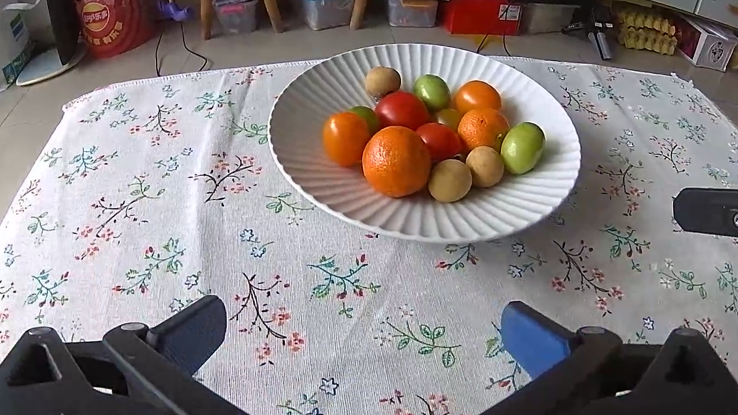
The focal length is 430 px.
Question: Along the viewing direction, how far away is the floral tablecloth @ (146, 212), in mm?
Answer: It's 270 mm away.

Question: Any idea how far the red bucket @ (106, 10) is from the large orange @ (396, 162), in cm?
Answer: Straight line: 121.1 cm.

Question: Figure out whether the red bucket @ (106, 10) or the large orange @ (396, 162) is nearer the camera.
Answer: Looks like the large orange.

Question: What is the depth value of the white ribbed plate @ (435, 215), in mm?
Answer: 237 mm, roughly.

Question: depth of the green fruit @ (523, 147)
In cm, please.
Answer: It's about 25.0 cm away.

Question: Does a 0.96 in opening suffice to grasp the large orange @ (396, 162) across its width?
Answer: Nope

